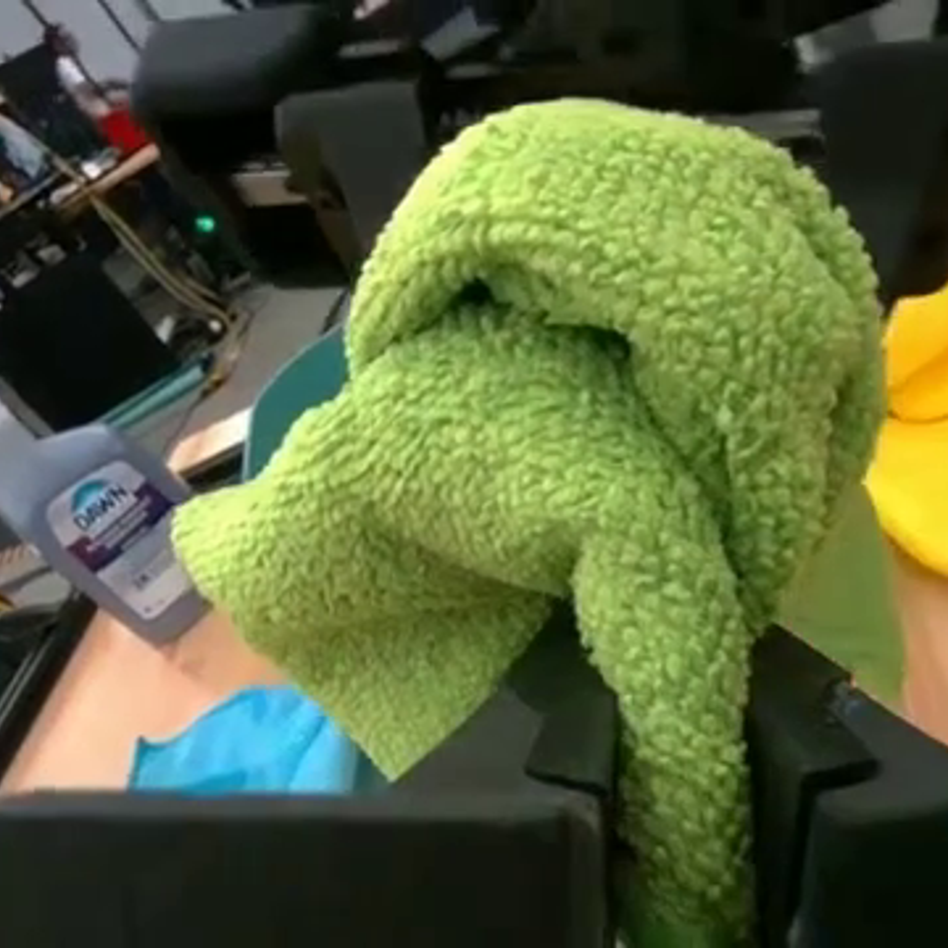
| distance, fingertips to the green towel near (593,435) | 1.4 inches |
